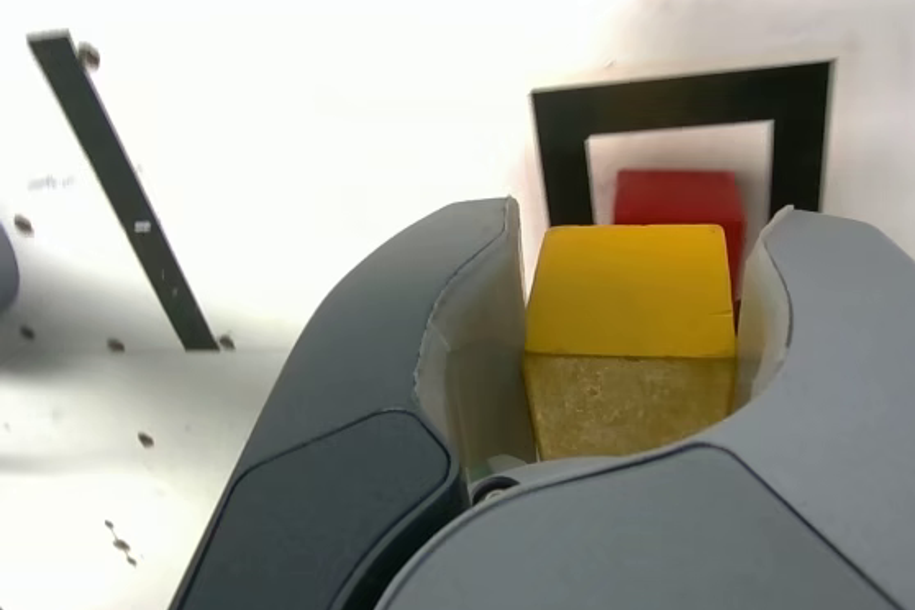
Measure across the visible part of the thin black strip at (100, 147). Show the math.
Real span ≈ 14.8 cm
Edge pixels: (45, 33), (199, 349)
Span in the image = √((199 - 45)² + (349 - 33)²) = 352 px
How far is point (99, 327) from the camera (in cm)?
31.5
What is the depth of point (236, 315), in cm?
29.5
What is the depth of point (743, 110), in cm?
21.1
